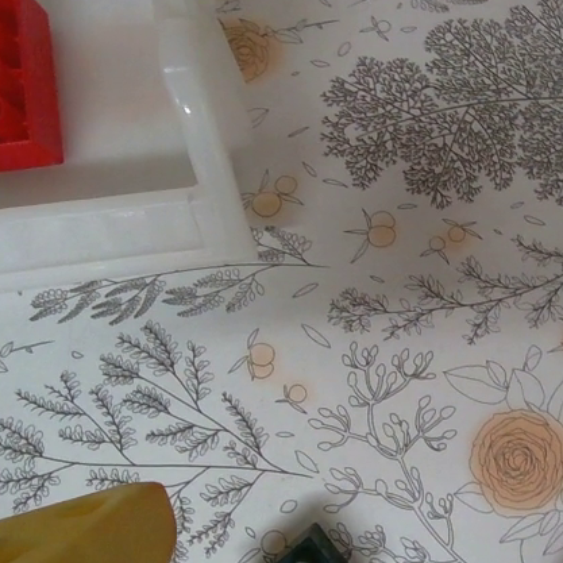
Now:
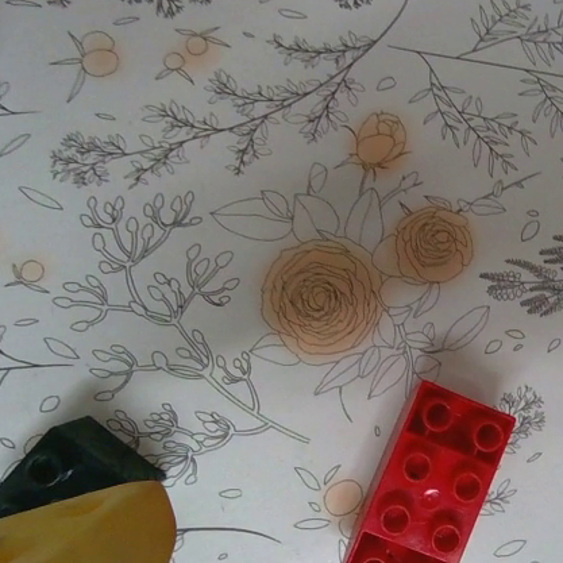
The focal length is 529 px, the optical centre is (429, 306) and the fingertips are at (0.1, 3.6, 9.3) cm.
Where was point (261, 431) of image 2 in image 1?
out of view
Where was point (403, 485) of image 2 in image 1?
out of view
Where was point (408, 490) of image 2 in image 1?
out of view
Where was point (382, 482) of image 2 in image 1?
out of view
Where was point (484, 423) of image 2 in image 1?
out of view
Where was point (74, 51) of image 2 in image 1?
[364, 224]
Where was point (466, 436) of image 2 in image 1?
out of view
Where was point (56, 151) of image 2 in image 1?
[334, 300]
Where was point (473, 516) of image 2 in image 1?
out of view
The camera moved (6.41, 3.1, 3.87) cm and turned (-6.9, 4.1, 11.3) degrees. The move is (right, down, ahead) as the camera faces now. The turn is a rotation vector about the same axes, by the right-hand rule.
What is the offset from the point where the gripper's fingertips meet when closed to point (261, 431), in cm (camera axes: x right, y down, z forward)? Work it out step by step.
In image 1: out of view, so can't triangulate
Estimated depth ≈ 16.9 cm
Right of the camera = (x − centre x) × depth ÷ focal length = (261 − 429) × 16.9 ÷ 529 = -5.4 cm
Down from the camera = (y − centre y) × depth ÷ focal length = (431 − 306) × 16.9 ÷ 529 = 4.0 cm
From the fingertips = (right, down, depth) − fingertips = (-5.4, 4.0, 16.9) − (0.1, 3.6, 9.3) = (-5.5, 0.4, 7.6) cm
Between the fingers? no
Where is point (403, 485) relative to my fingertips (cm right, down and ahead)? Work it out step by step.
In image 1: out of view, so can't triangulate
Estimated depth ≈ 15.4 cm
Right of the camera = (x − centre x) × depth ÷ focal length = (403 − 429) × 15.4 ÷ 529 = -0.8 cm
Down from the camera = (y − centre y) × depth ÷ focal length = (485 − 306) × 15.4 ÷ 529 = 5.2 cm
From the fingertips = (right, down, depth) − fingertips = (-0.8, 5.2, 15.4) − (0.1, 3.6, 9.3) = (-0.9, 1.6, 6.1) cm
Between the fingers? no
